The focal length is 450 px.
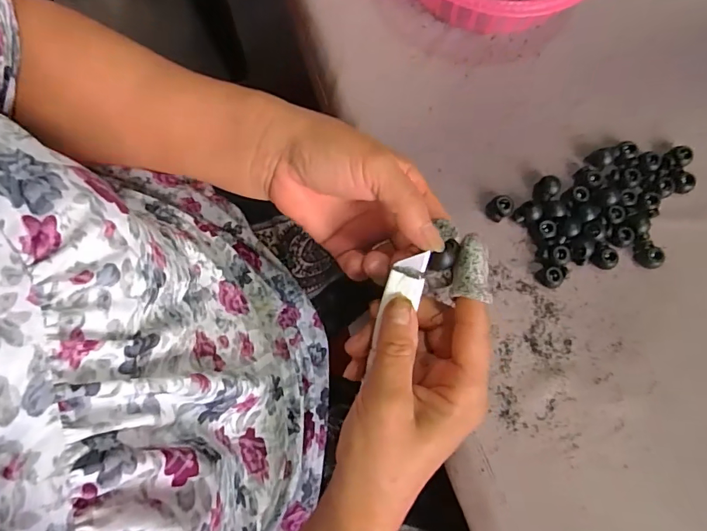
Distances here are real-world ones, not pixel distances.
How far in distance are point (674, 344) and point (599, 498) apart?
0.375ft

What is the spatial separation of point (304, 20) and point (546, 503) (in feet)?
1.326

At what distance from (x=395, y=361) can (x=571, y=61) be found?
29.3 centimetres

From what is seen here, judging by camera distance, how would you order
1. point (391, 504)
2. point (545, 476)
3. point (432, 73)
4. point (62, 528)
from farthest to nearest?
point (432, 73), point (545, 476), point (391, 504), point (62, 528)

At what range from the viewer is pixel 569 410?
0.965ft

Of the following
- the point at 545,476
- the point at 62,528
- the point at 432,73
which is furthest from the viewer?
the point at 432,73

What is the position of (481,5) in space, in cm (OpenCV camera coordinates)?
(8.9, -18.0, 31.1)

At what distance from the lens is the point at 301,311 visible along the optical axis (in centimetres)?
39.8

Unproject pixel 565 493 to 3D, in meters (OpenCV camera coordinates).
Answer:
(0.134, 0.144, 0.283)

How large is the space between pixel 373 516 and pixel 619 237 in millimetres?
244

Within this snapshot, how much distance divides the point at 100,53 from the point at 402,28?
221 mm

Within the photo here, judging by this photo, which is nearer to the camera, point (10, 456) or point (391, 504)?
point (10, 456)

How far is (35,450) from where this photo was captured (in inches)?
5.97

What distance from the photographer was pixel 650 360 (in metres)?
0.301

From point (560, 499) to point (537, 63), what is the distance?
31.9 cm

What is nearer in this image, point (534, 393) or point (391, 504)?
point (391, 504)

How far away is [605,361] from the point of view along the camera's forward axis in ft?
0.987

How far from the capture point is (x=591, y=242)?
0.308 meters

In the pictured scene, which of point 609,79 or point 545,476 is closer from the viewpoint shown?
point 545,476

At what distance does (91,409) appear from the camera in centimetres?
17.4

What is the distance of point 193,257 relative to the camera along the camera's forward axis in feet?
0.948

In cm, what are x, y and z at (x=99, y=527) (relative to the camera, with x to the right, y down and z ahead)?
(-8.8, 9.0, 15.4)

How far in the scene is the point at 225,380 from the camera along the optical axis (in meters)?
0.236
